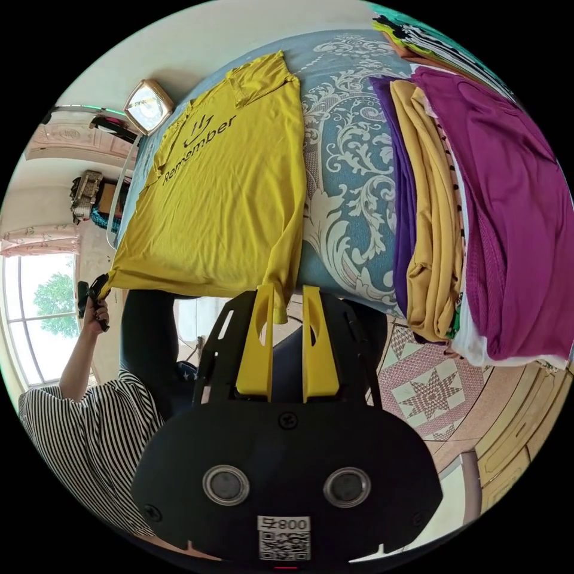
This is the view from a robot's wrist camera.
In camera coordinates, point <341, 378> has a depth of 6 centimetres.
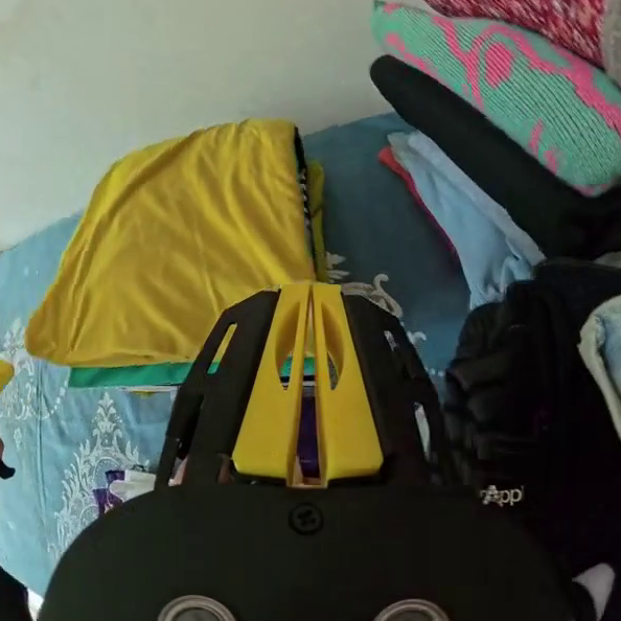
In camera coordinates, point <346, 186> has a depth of 54 centimetres.
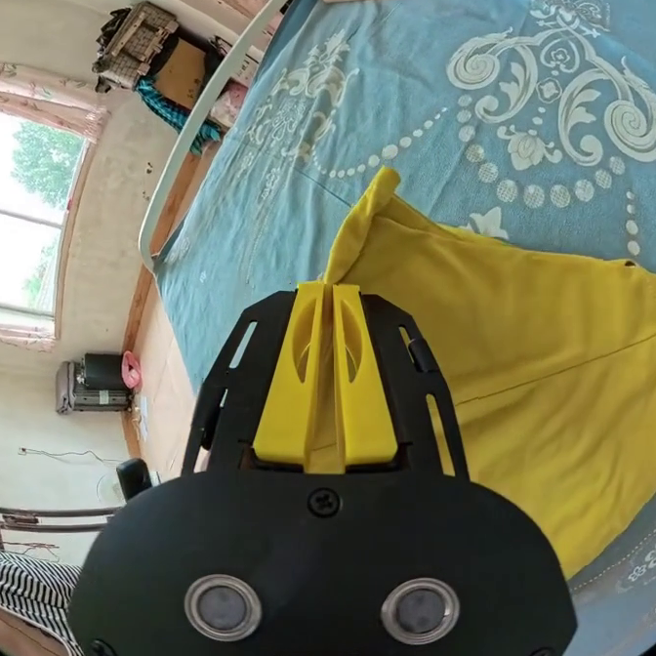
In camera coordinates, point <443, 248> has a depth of 19 centimetres.
